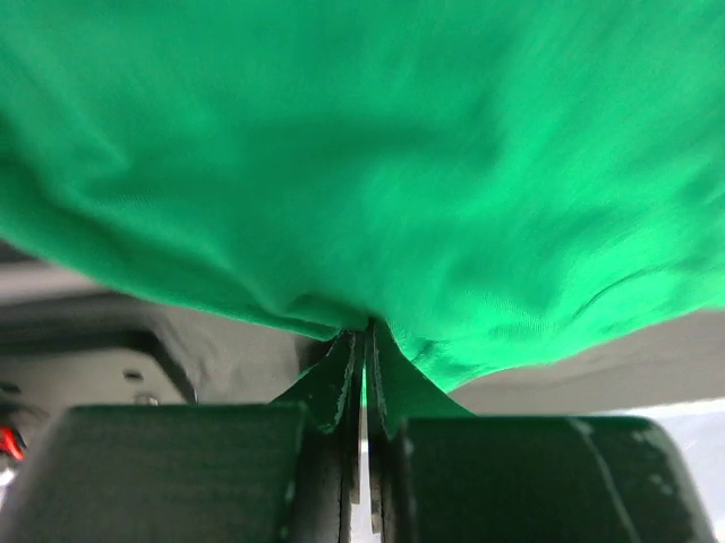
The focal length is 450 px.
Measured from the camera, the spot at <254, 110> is 10 centimeters away.
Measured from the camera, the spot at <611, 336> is 16 centimeters away.
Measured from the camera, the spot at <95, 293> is 13 centimeters away.
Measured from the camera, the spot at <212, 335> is 15 centimeters away.
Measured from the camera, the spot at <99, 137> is 10 centimeters away.
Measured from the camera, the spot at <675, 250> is 14 centimeters away.
